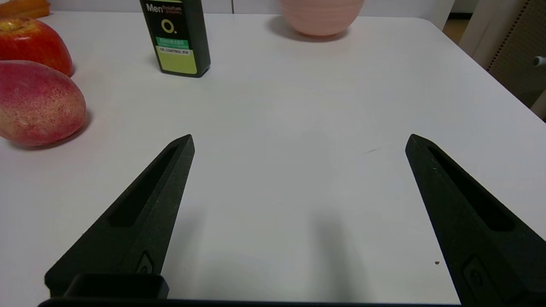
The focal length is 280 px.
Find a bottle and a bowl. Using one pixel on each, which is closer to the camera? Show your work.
Bottle: at (175, 37), depth ≈ 33.3 cm
Bowl: at (321, 16), depth ≈ 41.9 cm
Depths: 33.3 < 41.9
Answer: bottle
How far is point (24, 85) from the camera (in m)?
0.229
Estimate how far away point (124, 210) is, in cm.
7.9
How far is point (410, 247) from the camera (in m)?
0.193
